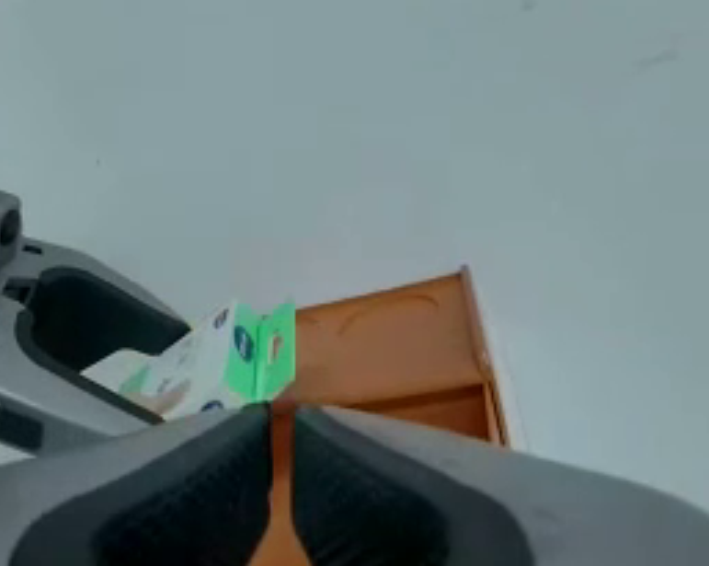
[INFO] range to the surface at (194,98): 0.398 m
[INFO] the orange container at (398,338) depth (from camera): 0.356 m
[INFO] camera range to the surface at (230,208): 0.440 m
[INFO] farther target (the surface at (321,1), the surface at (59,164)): The surface at (59,164)
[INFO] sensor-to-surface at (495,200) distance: 0.398 m
